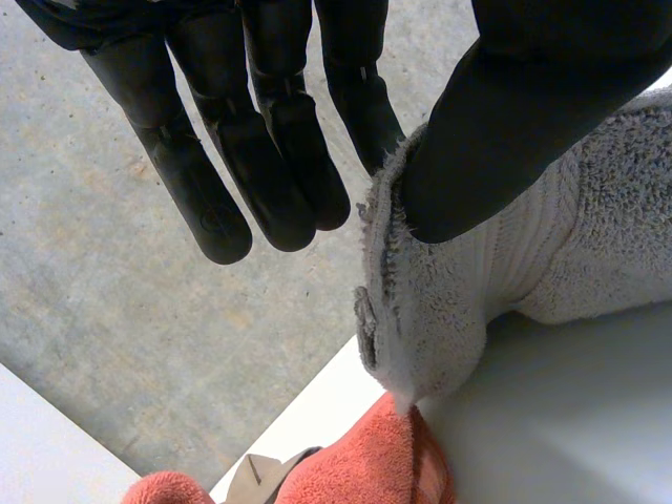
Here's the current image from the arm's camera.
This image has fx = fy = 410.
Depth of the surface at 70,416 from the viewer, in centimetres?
58.0 cm
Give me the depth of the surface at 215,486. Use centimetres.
61.1 cm
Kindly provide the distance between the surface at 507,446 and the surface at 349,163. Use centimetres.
48.9 cm
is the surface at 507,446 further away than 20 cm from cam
yes
